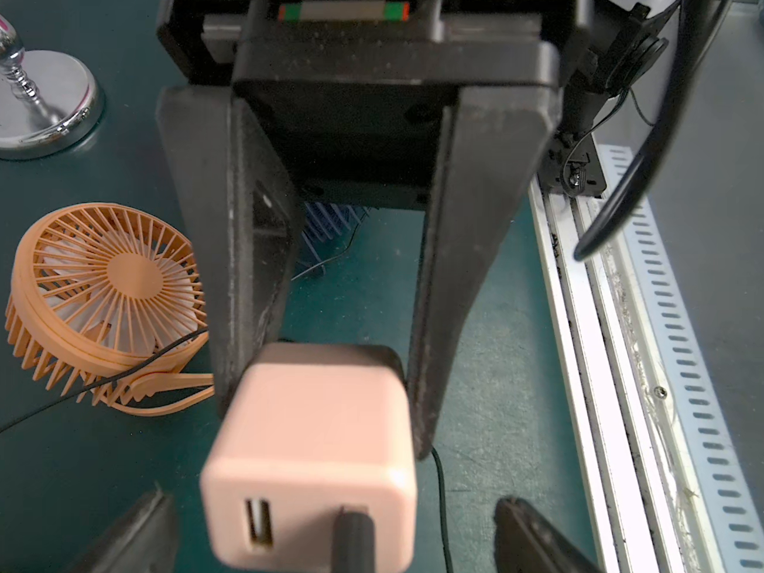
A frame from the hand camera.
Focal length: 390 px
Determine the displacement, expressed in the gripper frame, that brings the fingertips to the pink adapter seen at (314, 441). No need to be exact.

left 0 inches, up 1 inch, back 0 inches

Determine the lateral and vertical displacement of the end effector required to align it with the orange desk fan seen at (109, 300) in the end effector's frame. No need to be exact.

left 6 inches, down 1 inch

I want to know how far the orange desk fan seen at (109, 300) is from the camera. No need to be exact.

10 inches

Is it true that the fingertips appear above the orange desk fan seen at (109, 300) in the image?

no

